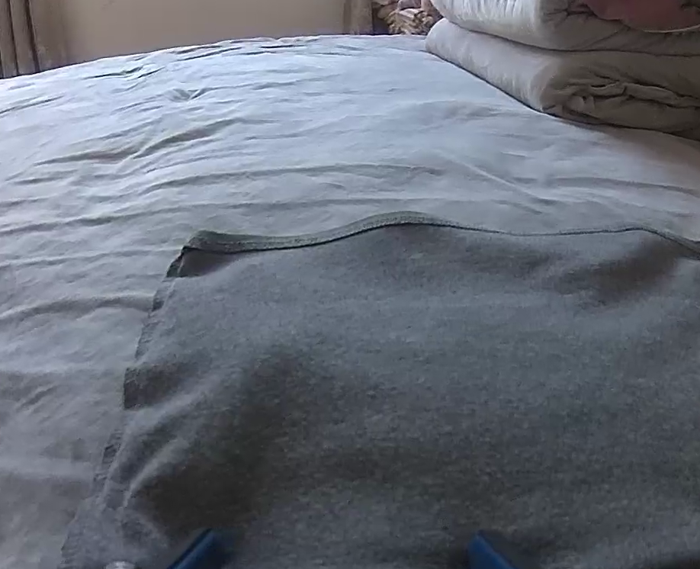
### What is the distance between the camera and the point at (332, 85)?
I'd say 74.3cm.

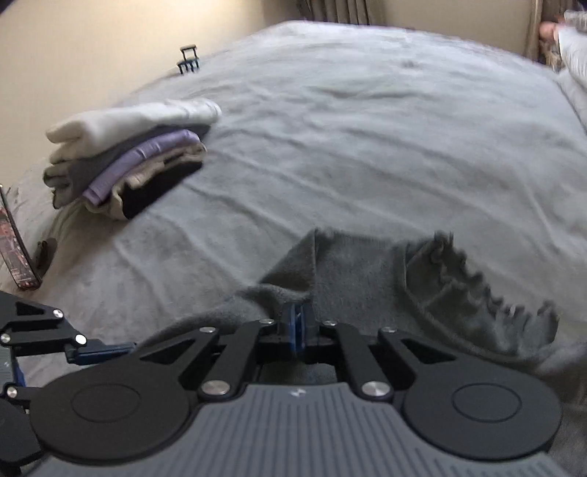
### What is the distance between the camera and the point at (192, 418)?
I'd say 4.5cm.

